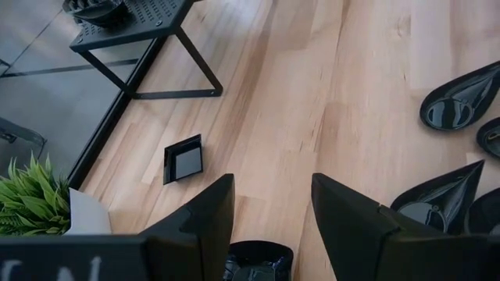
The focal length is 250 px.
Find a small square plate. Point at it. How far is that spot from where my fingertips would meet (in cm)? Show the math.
Where the fingertips would meet: pixel (275, 187), depth ~ 11.0 cm
Small square plate: pixel (183, 164), depth ~ 36.2 cm
Forward = object depth - fingertip depth = 36.2 - 11.0 = 25.2 cm
Right of the fingertips ~ -10.8 cm
Down from the fingertips ~ 1.1 cm
Total distance = sqrt(forward**2 + right**2 + down**2) = sqrt(25.2**2 + (-10.8)**2 + 1.1**2) = 27.4 cm
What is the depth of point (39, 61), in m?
3.43
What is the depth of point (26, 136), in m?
2.22
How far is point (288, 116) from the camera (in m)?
0.34
